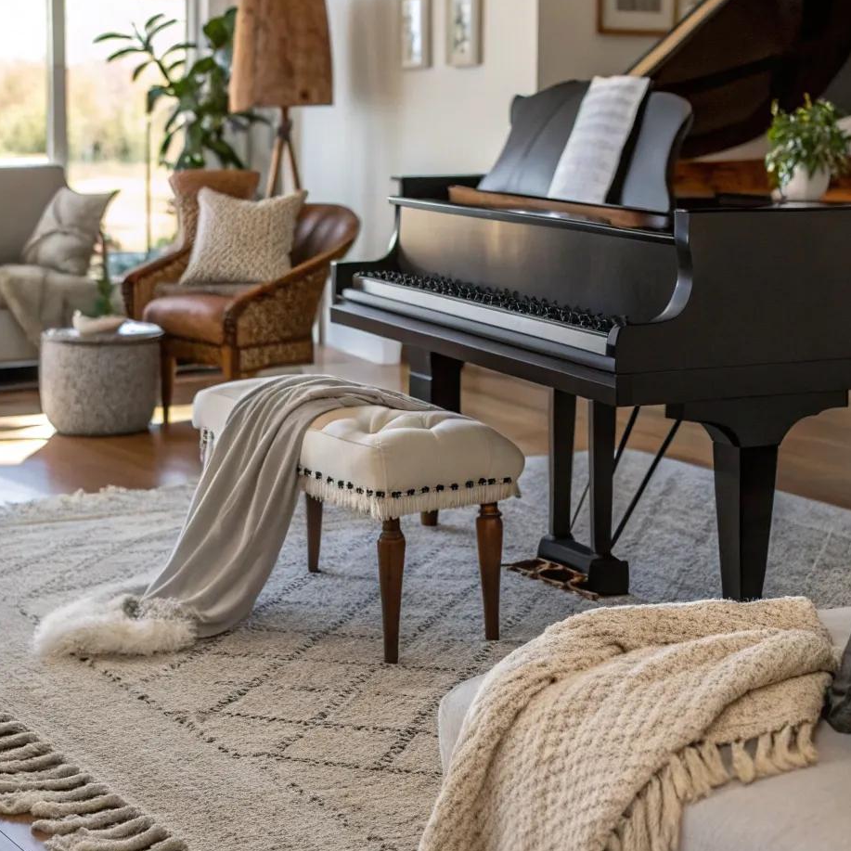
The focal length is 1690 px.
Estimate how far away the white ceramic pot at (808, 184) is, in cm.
531.6
